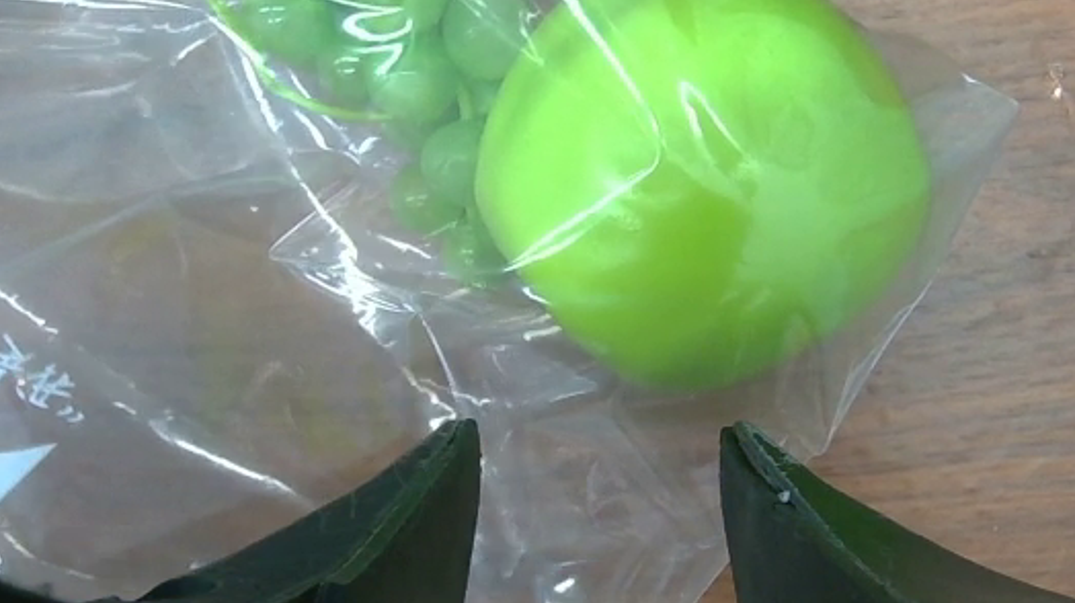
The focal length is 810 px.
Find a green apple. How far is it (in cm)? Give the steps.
Pixel: (702, 169)
Endpoints: (571, 2), (831, 331)
Apparent size = √((831 - 571)² + (331 - 2)²) = 419 px
Actual size ≈ 7.6 cm
Depth = focal length × actual size / apparent size = 810 × 7.6 / 419 = 14.7 cm
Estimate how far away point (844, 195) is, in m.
0.143
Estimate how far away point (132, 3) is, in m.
0.192
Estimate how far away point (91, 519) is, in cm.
23.3
